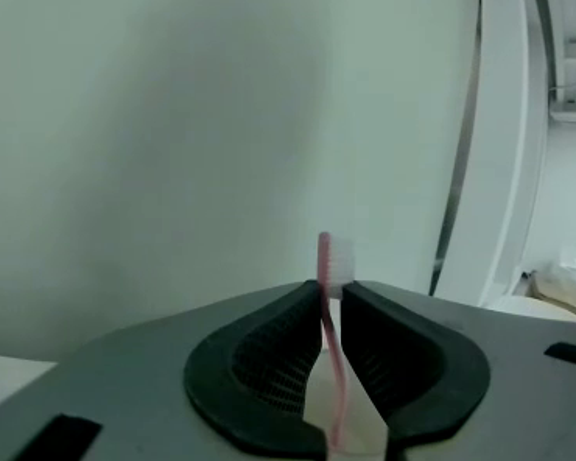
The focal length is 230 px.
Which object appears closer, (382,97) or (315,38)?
(315,38)

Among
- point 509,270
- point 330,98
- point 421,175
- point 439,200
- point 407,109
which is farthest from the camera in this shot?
point 509,270

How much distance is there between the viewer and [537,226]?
2.170 m

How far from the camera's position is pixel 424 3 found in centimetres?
35.1

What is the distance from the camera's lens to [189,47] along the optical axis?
203mm

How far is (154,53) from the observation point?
0.621ft

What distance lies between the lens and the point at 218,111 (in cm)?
24.9

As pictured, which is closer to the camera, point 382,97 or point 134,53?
point 134,53

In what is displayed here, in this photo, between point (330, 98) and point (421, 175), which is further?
point (421, 175)

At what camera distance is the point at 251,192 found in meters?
0.310

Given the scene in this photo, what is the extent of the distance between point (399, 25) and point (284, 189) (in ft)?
1.433

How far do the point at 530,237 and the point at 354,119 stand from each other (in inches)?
113.41

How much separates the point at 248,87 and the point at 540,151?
201.3cm

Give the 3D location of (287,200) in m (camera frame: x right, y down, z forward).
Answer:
(-0.002, -0.044, 0.345)

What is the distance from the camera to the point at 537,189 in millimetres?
1523

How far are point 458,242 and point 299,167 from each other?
2.815ft

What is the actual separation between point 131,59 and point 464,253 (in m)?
1.127

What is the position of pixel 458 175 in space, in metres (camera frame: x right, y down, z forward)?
(0.629, -0.177, 0.721)

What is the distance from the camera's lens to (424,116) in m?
0.474

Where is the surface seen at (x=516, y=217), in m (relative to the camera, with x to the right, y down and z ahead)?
(1.606, 0.006, 1.249)

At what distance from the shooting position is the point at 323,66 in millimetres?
294

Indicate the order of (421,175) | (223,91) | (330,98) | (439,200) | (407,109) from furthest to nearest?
(439,200)
(421,175)
(407,109)
(330,98)
(223,91)

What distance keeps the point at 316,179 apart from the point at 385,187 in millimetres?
193
